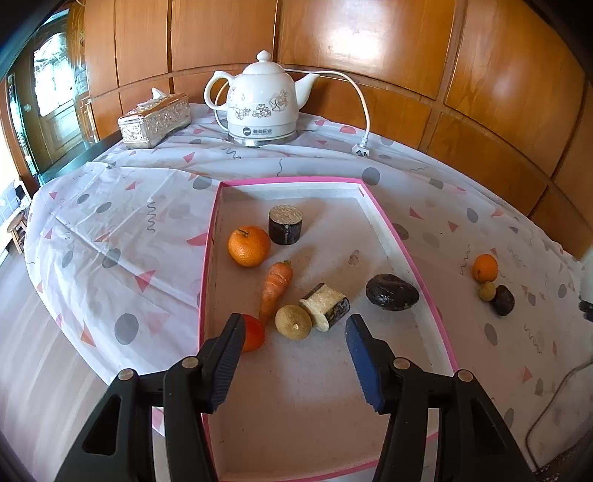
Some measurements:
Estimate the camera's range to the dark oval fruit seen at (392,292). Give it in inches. 6.8 in
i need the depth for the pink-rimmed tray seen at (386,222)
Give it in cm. 24.0 cm
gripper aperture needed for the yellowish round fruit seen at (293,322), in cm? 2.9 cm
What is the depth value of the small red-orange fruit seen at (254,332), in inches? 6.1 in
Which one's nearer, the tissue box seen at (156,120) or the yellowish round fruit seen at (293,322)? The yellowish round fruit
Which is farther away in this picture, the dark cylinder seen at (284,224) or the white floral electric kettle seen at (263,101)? The white floral electric kettle
